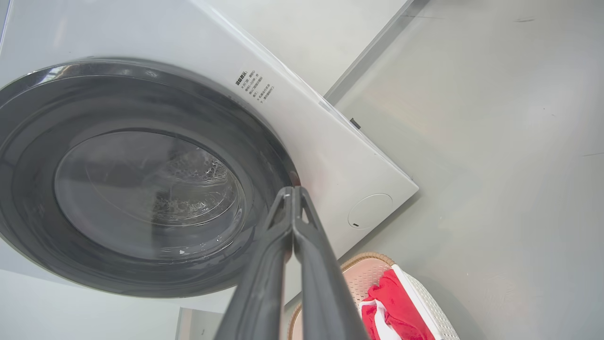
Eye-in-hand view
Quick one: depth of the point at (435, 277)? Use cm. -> 46.8 cm
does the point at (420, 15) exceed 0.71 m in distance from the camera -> Yes
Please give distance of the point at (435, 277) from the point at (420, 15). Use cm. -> 103.2 cm
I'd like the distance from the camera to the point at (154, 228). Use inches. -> 19.6 in
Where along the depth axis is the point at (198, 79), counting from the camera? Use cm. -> 30.9 cm
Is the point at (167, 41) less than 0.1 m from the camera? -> No
